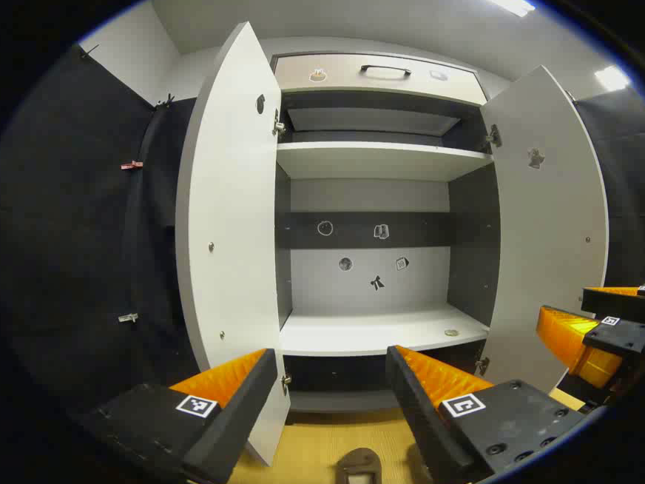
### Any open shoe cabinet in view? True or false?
true

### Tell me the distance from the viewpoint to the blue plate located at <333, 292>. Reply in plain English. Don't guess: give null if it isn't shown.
null

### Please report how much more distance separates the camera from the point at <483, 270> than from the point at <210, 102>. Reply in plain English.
Approximately 30.6 cm.

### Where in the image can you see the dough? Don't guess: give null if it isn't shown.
null

